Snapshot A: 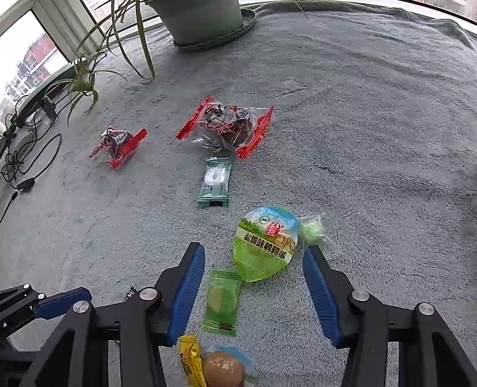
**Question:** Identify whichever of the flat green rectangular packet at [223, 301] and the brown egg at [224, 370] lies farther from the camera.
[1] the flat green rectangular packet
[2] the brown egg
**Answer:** 1

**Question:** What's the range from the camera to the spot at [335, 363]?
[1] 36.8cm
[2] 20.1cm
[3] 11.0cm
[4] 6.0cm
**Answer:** 3

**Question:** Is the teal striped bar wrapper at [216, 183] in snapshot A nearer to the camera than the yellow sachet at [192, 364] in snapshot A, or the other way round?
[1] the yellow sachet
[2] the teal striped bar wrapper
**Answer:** 1

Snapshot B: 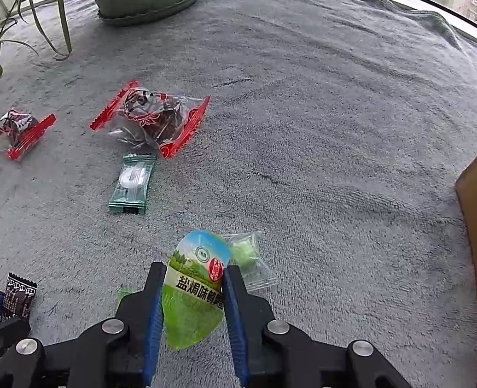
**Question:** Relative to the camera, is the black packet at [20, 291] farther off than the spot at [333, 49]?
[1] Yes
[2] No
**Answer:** 2

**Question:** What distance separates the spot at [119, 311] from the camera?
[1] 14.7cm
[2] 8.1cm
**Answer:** 2

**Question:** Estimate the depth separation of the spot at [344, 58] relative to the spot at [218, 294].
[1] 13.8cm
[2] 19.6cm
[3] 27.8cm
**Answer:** 1

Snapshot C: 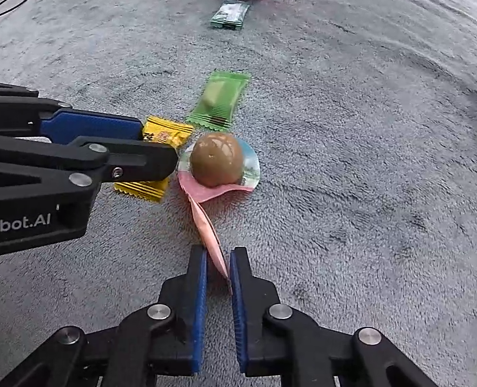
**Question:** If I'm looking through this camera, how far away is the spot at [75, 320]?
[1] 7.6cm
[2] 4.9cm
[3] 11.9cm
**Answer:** 3

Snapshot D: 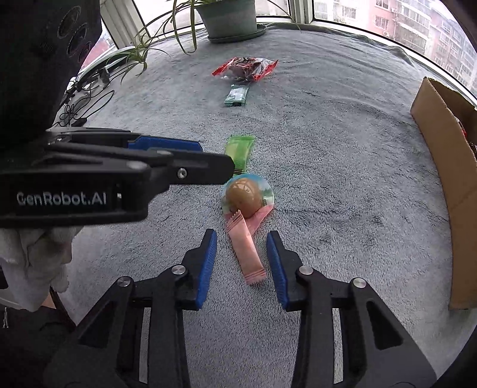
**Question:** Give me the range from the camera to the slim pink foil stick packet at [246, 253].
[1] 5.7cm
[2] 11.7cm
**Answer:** 2

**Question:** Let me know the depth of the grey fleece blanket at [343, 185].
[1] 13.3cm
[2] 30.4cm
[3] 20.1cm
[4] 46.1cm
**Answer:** 1

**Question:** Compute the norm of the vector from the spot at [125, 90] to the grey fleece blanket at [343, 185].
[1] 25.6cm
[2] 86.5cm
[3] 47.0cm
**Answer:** 3

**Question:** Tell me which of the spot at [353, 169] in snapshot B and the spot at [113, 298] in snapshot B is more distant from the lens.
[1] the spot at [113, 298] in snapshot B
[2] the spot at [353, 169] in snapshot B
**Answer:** 2

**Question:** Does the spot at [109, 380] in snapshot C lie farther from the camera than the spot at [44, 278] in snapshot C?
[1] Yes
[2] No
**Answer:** 2

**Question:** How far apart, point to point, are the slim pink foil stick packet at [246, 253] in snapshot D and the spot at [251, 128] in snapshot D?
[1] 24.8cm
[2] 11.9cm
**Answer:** 2

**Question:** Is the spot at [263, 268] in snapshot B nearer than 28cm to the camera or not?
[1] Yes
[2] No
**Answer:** 1

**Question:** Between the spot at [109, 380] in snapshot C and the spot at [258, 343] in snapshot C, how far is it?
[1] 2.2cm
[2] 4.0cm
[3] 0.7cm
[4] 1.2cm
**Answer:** 2

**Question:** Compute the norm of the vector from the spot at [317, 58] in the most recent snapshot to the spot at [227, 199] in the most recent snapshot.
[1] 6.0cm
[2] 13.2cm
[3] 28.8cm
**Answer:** 3

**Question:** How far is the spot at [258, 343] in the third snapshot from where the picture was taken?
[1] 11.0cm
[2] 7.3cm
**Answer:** 2

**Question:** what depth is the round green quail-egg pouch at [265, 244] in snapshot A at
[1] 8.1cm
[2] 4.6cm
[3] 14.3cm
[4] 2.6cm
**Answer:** 3

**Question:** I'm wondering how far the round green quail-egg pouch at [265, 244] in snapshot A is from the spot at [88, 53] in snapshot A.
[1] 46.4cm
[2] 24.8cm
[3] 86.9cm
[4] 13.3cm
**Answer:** 3

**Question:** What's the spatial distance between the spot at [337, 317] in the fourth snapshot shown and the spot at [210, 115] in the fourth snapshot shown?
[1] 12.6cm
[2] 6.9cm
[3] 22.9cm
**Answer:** 3

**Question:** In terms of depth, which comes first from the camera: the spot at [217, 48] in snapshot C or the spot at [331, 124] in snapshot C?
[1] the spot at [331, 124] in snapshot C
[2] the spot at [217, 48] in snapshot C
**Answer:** 1

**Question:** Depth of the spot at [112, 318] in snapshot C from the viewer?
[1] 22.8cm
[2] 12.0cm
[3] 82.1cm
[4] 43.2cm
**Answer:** 2

